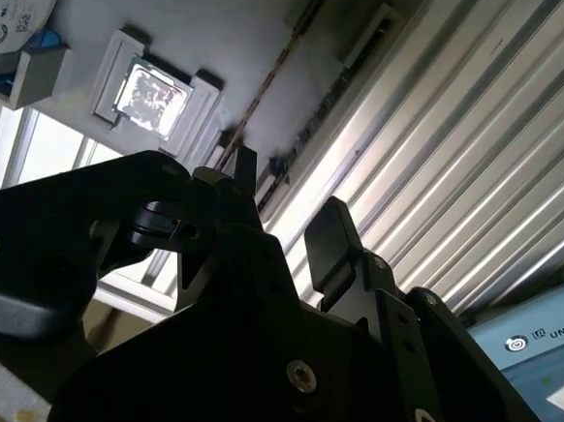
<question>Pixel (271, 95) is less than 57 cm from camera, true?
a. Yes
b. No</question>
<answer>a</answer>
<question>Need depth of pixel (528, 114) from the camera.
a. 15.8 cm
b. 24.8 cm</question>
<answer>b</answer>
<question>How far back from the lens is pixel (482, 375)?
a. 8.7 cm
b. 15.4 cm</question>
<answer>a</answer>
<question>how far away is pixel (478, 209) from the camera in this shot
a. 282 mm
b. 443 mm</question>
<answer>a</answer>
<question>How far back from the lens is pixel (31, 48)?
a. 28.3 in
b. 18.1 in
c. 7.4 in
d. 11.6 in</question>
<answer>c</answer>
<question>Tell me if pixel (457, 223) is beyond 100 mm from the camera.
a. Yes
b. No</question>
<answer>a</answer>
